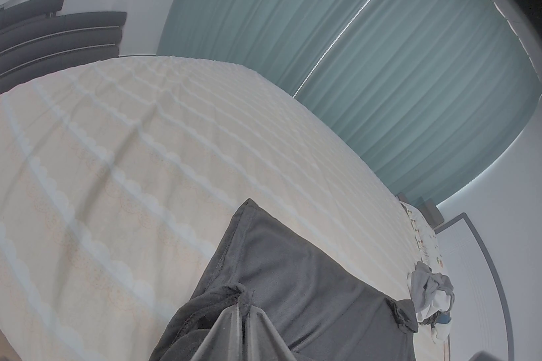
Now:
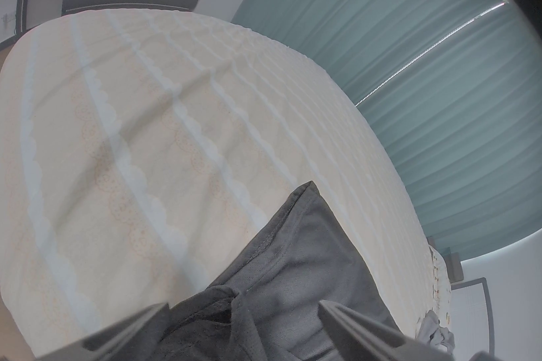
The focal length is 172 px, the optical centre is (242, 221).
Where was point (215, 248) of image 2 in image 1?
[177, 286]
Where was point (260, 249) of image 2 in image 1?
[214, 275]
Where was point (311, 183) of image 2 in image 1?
[249, 200]
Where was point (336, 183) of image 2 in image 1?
[279, 187]
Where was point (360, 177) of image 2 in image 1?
[305, 169]
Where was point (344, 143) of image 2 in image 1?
[283, 143]
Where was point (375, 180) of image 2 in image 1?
[323, 166]
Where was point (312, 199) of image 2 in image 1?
[252, 215]
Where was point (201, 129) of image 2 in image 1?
[140, 188]
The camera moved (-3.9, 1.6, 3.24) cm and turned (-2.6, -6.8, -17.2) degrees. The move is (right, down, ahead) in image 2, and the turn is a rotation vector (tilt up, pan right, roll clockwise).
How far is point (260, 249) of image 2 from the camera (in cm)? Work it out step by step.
Match in image 1: (214, 275)
Lens distortion: small
Without the rotation = (214, 275) rotated by (2.6, 6.8, 17.2) degrees = (221, 258)
Parallax in x = 221 - 260 = -39 px
Pixels from centre = 221 - 242 = -21 px
Depth = (focal length · move right - pixels from centre · move ahead) / parallax = (172 · (-3.9) - (-21) · 3.24) / (-39) = (-670.8 - (-68.04)) / (-39) = -602.76 / (-39) = 15.5 cm
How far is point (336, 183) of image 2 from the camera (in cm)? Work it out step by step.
Match in image 1: (279, 187)
Lens distortion: too large to triangulate
Estimated depth ≈ 27.2 cm
